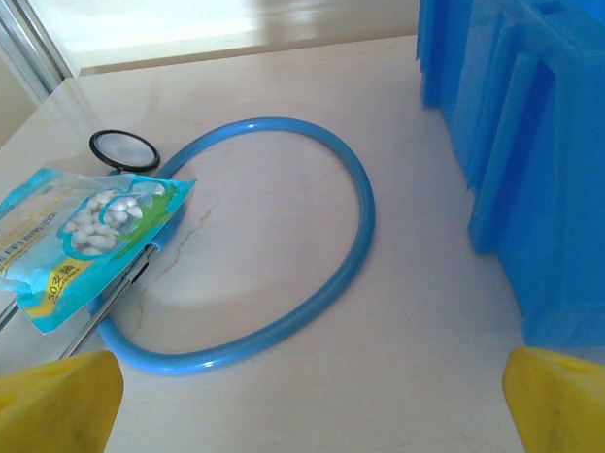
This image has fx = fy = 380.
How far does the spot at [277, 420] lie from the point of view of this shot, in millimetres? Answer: 150mm
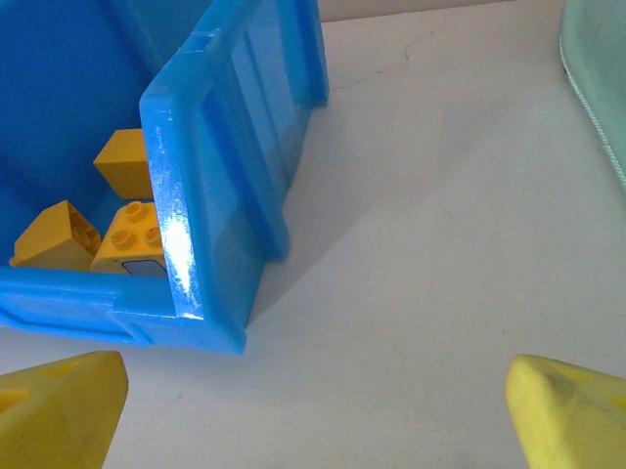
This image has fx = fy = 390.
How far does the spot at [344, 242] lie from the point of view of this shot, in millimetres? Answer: 201mm
